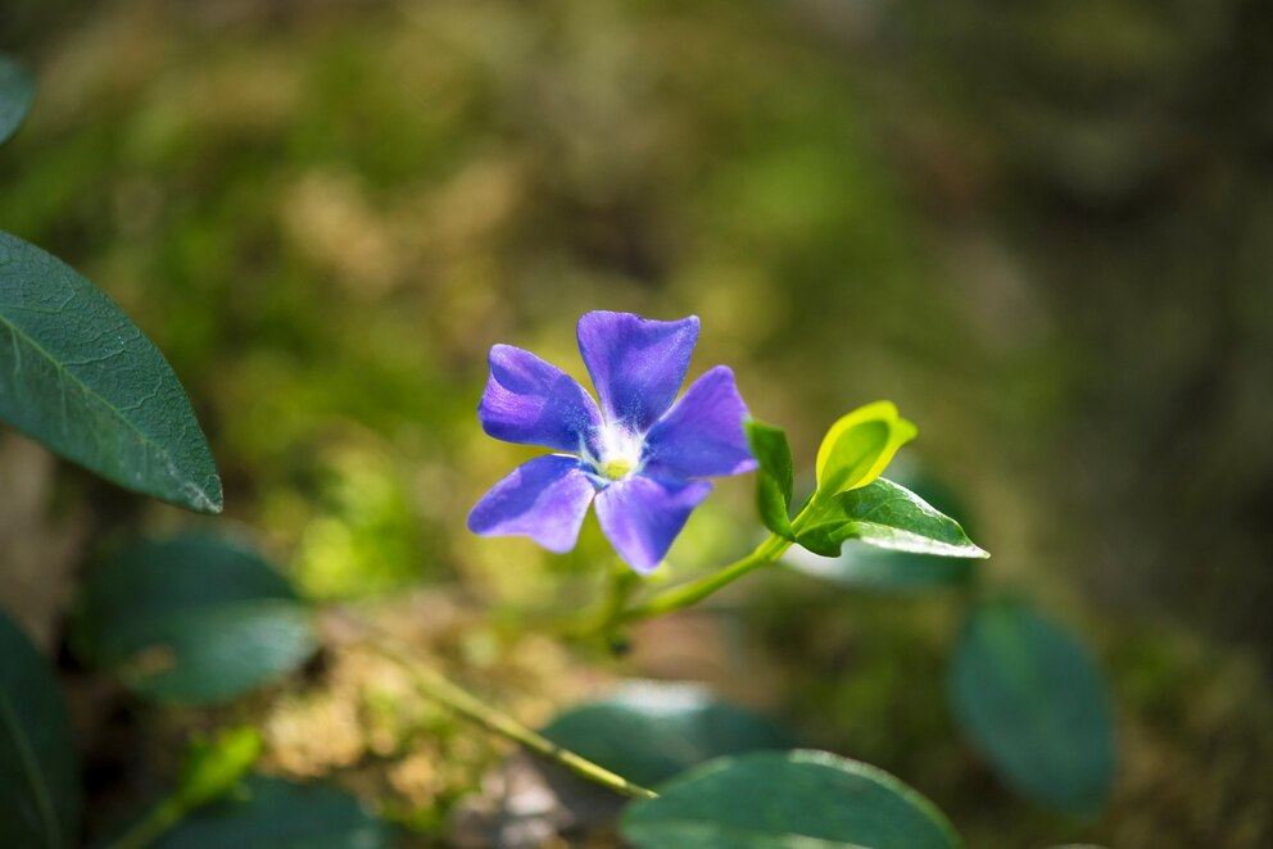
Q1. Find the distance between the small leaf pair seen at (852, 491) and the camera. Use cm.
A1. Approximately 14.8cm.

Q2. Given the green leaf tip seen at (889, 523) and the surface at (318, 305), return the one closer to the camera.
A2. The green leaf tip seen at (889, 523).

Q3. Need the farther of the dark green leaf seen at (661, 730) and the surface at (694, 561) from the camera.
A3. The surface at (694, 561).

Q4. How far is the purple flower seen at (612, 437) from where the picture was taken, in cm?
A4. Approximately 16.2cm.

